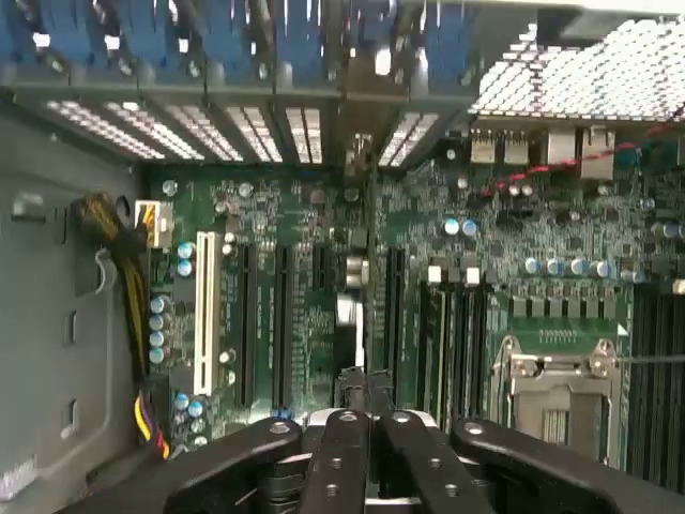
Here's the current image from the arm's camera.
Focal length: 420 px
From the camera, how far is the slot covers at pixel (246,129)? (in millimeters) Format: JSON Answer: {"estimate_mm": 164}
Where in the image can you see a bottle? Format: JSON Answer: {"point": null}
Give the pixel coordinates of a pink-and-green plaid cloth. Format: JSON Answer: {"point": null}
